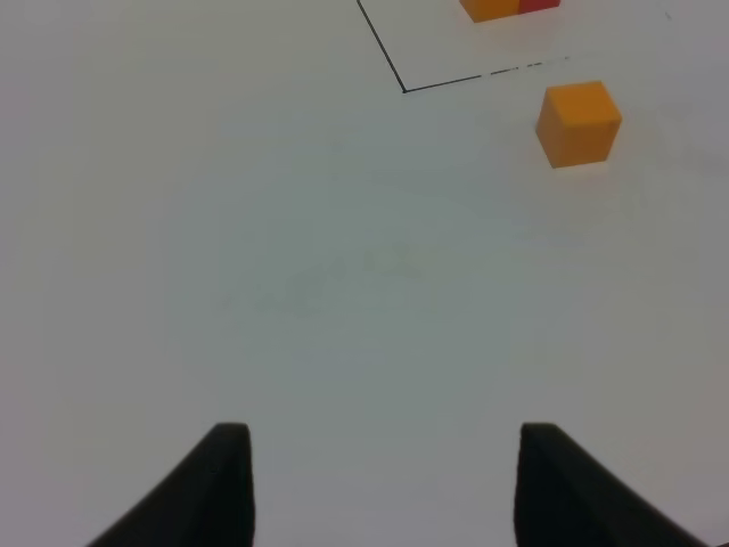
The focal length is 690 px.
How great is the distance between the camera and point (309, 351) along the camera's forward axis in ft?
1.225

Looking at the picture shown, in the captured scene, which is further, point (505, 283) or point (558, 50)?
point (558, 50)

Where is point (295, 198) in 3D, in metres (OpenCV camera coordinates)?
(-0.048, -0.051, 0.446)

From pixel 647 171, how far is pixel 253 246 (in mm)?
260

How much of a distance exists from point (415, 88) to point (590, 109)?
0.438 ft

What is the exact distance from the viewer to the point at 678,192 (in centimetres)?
44.4

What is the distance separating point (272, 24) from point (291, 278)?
0.265 metres

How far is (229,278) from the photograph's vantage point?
406 millimetres

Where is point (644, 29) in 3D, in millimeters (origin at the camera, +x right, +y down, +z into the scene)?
(218, -198, 556)

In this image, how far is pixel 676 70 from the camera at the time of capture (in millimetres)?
523

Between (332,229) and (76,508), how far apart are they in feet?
0.676

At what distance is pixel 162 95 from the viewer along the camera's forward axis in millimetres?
512

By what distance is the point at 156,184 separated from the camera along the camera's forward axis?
17.95 inches

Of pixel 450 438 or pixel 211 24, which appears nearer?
pixel 450 438

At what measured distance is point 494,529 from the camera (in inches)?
12.32

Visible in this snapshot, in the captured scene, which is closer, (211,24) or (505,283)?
(505,283)

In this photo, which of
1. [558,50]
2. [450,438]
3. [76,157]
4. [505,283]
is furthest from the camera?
[558,50]

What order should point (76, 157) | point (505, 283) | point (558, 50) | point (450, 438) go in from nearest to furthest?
point (450, 438) < point (505, 283) < point (76, 157) < point (558, 50)

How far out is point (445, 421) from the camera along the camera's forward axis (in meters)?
0.347

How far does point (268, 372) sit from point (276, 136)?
190 mm

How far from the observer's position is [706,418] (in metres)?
0.346

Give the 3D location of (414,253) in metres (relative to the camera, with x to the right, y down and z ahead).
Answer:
(0.026, -0.015, 0.416)

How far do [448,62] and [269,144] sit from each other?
0.159 meters
